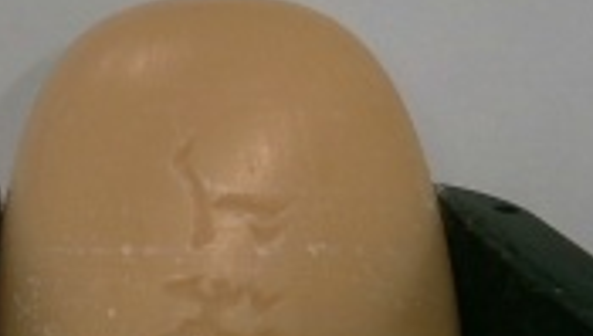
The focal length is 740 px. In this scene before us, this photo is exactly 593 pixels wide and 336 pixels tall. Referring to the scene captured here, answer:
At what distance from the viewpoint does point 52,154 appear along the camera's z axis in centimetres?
8.3

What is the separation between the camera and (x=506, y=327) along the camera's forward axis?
0.276ft

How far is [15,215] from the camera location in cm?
8.2

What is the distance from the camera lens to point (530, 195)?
127 millimetres

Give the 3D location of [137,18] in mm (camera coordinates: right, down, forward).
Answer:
(-21, -19, 94)

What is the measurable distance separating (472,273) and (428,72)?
5.2 cm

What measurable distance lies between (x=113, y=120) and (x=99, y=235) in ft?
0.048

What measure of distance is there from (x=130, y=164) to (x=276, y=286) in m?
0.021

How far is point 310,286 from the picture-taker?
77 millimetres

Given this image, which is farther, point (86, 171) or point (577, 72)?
point (577, 72)

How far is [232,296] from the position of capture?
0.074 m

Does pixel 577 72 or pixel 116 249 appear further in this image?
pixel 577 72

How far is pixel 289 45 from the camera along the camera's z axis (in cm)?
9.3

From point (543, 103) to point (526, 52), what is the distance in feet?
0.033

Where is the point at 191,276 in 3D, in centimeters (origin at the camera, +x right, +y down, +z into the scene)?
(-1.1, 1.1, 7.4)

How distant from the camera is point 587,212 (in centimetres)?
12.7

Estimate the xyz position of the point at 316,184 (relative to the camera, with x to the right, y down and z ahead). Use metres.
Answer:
(0.002, 0.002, 0.083)

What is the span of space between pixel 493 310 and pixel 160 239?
38 mm

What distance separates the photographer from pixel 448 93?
13.3 cm

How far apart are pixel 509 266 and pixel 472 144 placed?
48 mm
